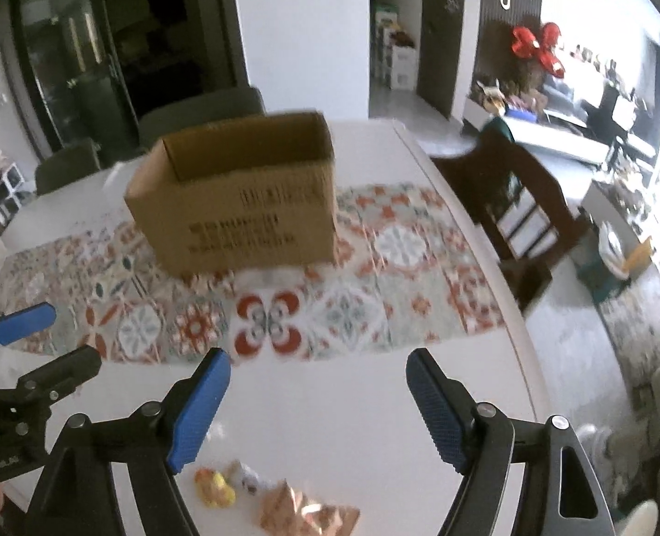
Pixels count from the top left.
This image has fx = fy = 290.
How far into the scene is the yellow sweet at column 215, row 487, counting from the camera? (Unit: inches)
7.3 inches.
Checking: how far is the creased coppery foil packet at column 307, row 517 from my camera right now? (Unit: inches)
6.4 inches.
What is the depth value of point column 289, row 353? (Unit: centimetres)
29.1 centimetres.
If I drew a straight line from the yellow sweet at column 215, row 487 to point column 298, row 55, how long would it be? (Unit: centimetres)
146.8 centimetres.
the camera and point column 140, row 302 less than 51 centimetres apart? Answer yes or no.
Yes.
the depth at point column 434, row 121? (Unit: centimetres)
237.2 centimetres.
